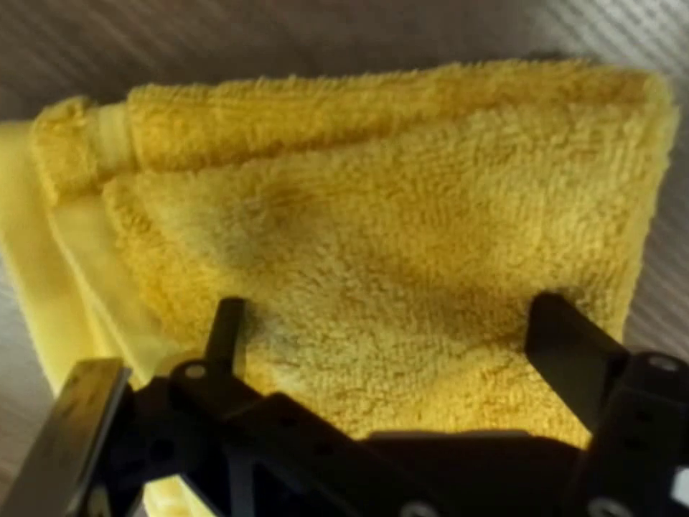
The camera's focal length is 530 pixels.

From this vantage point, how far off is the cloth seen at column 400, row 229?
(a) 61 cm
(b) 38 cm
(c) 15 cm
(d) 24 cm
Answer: c
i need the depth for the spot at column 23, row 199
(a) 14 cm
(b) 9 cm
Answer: a
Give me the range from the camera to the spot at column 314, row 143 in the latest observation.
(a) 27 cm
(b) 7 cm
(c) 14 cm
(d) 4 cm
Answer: c
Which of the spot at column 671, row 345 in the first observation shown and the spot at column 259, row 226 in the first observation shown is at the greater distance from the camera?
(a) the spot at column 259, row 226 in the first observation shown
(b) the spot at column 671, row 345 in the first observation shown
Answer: b
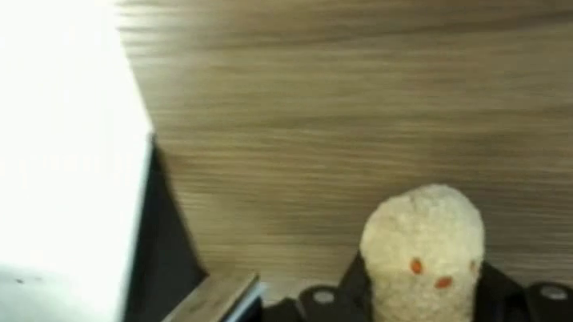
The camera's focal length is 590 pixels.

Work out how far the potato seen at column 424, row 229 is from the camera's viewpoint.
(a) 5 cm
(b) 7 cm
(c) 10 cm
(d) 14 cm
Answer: d
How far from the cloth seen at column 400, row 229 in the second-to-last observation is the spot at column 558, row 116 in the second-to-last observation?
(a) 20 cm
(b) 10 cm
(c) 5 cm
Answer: c
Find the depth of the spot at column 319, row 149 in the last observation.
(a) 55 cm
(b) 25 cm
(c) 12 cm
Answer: b
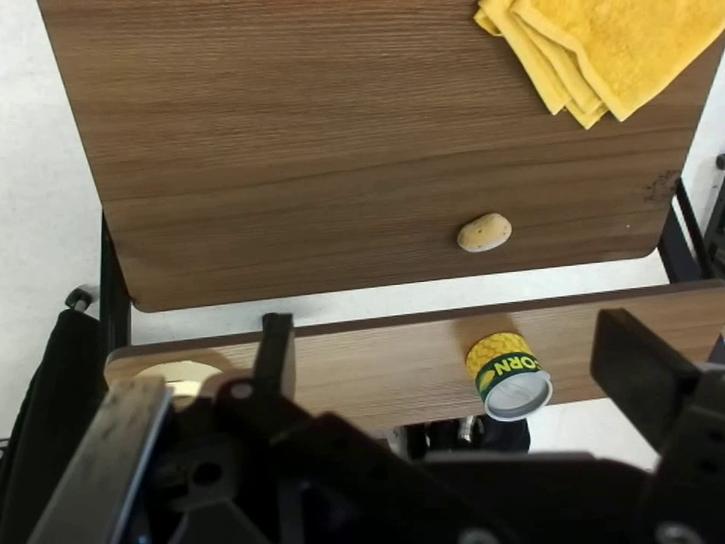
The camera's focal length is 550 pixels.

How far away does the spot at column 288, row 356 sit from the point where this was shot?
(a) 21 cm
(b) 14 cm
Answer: b
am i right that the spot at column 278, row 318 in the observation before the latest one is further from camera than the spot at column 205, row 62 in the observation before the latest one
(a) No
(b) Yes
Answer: a
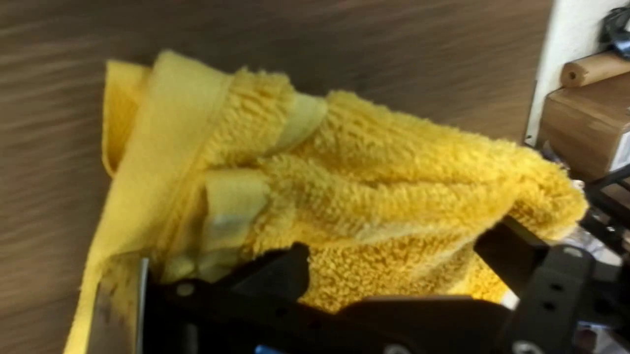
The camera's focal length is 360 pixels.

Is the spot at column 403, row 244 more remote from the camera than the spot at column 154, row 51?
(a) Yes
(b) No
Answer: a
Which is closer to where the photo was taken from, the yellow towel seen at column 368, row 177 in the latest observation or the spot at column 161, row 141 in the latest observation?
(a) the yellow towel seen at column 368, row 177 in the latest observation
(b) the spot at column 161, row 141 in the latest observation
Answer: b
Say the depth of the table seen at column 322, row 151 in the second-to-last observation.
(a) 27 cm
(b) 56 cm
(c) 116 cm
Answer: b
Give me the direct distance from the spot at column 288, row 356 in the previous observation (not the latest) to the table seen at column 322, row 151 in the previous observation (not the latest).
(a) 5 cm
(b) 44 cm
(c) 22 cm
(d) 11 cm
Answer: b
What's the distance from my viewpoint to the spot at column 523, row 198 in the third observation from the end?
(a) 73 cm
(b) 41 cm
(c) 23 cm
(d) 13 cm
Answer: c
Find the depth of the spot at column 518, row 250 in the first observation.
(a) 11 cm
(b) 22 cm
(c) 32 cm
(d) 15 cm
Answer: d
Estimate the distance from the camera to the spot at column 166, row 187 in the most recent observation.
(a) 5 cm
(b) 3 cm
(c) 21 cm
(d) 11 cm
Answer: d
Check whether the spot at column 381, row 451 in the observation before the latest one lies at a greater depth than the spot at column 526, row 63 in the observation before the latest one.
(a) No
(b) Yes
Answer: a
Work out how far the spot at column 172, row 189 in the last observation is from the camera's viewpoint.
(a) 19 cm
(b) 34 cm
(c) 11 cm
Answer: c
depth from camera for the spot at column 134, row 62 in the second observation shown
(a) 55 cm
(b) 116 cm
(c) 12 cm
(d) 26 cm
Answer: d
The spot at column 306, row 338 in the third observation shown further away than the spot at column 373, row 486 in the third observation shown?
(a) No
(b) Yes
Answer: b
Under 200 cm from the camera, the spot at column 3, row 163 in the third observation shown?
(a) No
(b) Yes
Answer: b
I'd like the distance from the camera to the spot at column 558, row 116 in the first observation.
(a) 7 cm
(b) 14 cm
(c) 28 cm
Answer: b
